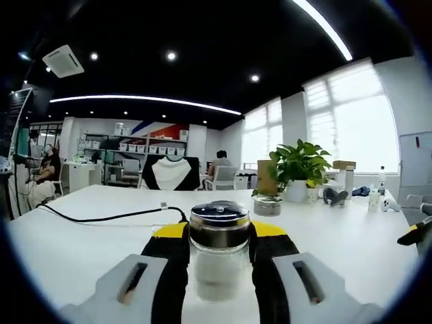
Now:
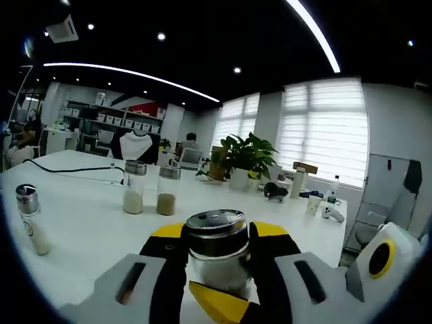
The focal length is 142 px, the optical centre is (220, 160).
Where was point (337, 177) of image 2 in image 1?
[382, 167]
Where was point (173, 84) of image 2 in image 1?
[191, 103]
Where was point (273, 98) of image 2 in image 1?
[295, 100]
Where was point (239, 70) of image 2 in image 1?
[256, 78]
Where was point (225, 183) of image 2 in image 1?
[281, 199]
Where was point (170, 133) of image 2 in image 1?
[197, 154]
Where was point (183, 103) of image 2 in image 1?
[205, 122]
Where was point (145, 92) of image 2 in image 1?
[164, 116]
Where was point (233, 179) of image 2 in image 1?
[290, 192]
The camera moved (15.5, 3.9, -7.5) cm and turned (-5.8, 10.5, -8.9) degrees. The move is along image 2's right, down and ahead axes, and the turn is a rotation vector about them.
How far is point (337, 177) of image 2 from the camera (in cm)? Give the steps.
Same point in image 1: (382, 167)
Lens distortion: too large to triangulate
Estimated depth ≈ 69.5 cm
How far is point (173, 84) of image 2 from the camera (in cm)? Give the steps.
Same point in image 1: (191, 103)
Lens distortion: too large to triangulate
Estimated depth ≈ 316.7 cm
